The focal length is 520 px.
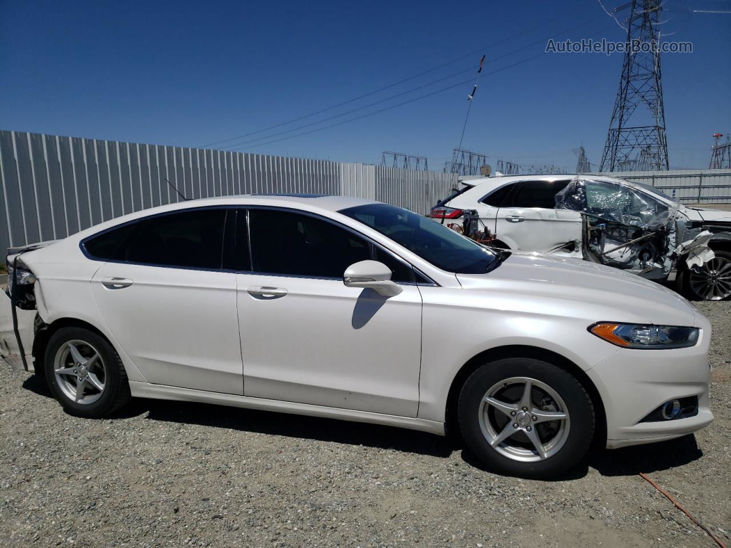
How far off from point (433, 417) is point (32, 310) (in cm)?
310

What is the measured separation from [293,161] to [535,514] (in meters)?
13.9

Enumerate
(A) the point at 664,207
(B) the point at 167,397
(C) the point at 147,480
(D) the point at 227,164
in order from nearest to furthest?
(C) the point at 147,480
(B) the point at 167,397
(A) the point at 664,207
(D) the point at 227,164

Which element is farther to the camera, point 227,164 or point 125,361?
point 227,164

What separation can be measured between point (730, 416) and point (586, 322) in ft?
6.14

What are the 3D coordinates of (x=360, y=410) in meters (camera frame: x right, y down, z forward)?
(-0.03, 0.84, 3.21)

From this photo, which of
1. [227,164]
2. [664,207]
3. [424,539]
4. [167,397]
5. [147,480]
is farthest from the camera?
[227,164]

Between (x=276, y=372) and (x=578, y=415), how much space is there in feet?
5.91

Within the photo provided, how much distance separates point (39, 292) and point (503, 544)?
3552 mm

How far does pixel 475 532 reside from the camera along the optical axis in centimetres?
256

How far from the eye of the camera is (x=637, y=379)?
8.99 feet

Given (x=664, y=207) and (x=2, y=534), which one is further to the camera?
(x=664, y=207)

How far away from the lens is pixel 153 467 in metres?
3.23

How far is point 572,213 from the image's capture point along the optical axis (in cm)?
724

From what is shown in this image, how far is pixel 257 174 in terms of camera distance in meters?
14.3

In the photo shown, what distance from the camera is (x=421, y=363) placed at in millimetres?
3025

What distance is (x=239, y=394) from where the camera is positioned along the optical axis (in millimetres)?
3461

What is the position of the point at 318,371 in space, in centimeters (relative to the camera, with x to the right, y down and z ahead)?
(-29, 61, 324)

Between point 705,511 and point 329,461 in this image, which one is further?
point 329,461

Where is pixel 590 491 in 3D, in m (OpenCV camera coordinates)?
(1.25, 1.20, 2.88)

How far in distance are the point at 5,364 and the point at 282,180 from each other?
1051 centimetres

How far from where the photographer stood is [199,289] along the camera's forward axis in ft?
11.3

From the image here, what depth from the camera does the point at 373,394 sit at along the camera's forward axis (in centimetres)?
314
